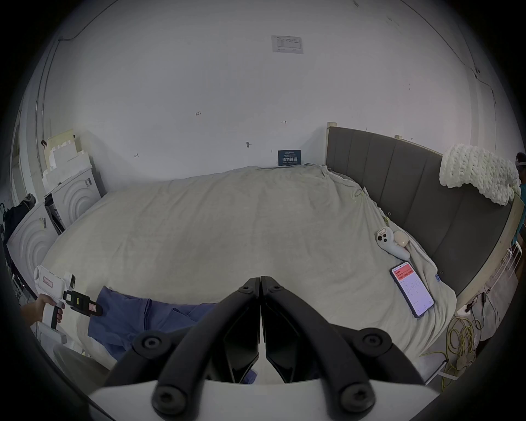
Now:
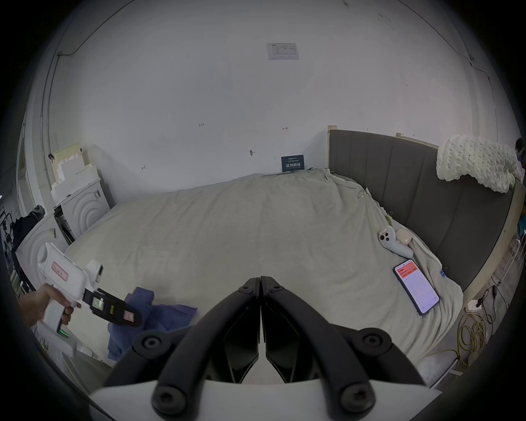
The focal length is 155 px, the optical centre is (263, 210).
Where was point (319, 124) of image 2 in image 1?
[318, 120]
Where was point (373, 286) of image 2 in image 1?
[371, 287]
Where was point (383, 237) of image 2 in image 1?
[381, 238]
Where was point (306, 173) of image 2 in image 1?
[303, 168]
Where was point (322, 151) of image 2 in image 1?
[320, 147]
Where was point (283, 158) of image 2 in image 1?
[279, 152]
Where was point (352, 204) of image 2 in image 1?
[350, 203]
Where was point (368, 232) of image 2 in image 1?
[366, 231]
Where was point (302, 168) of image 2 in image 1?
[299, 163]
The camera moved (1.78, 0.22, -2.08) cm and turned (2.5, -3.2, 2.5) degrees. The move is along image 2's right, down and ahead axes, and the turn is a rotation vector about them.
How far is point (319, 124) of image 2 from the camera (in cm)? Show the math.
Same point in image 1: (318, 120)
Lens distortion: too large to triangulate
Depth by eye ~ 103.8 cm
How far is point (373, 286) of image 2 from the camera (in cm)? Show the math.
Same point in image 1: (371, 287)
Lens distortion: too large to triangulate
Depth by eye ~ 29.2 cm
